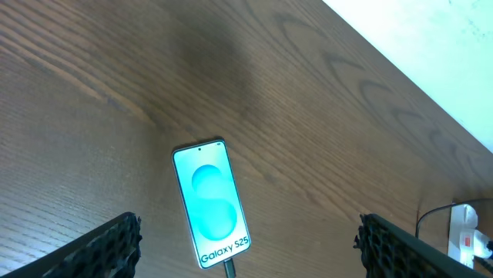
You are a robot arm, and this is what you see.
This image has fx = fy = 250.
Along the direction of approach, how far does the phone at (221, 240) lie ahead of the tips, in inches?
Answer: 6.0 in.
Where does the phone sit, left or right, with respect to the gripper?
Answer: Left.
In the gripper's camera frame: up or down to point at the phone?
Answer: Down.
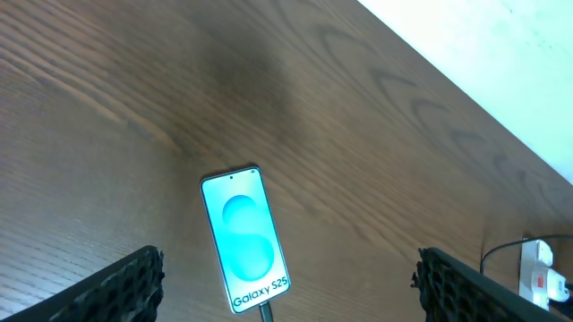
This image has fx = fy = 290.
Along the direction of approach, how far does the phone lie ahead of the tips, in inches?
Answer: 6.9 in.
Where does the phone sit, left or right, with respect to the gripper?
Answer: Left.
